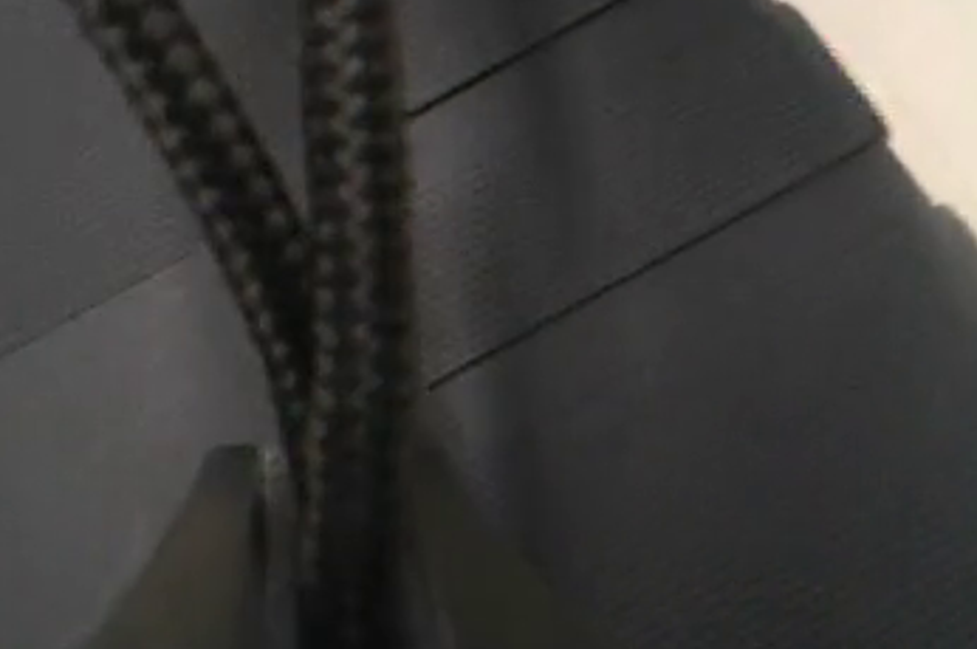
Along the approach vector, what's the offset from the TCP to the case at pixel <780, 478>?
Answer:
5.5 centimeters
Is the gripper's aim off the case at pixel <780, 478> by no more than 2.5 centimeters? (yes/no)
Answer:
no
